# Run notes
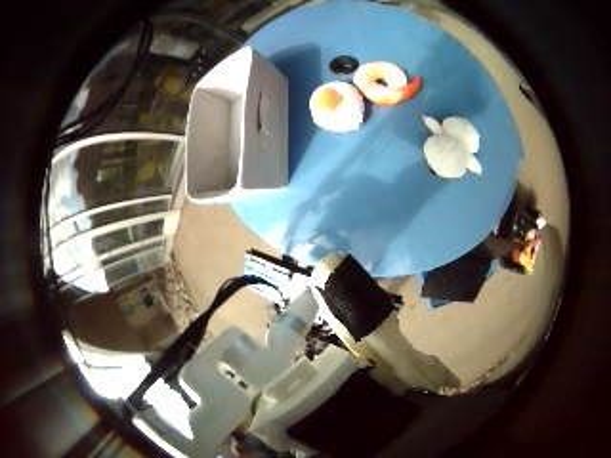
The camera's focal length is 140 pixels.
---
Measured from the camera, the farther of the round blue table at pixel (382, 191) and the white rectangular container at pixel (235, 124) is the white rectangular container.
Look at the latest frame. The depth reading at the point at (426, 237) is 25.9 cm.
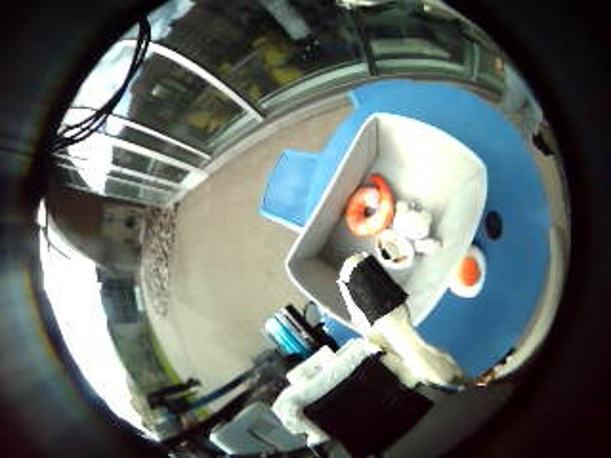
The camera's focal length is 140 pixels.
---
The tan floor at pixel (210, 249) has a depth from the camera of 198.4 cm.
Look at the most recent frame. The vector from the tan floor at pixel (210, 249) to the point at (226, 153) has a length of 144.9 cm.
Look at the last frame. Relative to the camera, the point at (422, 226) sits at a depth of 22.5 cm.
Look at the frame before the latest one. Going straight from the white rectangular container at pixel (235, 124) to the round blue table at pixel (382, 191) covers 47.4 cm.
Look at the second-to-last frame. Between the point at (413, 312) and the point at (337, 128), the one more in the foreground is the point at (337, 128).
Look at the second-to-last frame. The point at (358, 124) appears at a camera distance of 23.7 cm.
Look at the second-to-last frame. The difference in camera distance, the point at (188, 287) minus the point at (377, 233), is 285.5 cm.
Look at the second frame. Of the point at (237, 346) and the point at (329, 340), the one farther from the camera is the point at (237, 346).
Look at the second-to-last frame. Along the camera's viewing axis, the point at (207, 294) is 257.4 cm out.
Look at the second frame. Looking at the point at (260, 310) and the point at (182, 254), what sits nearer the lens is the point at (260, 310).
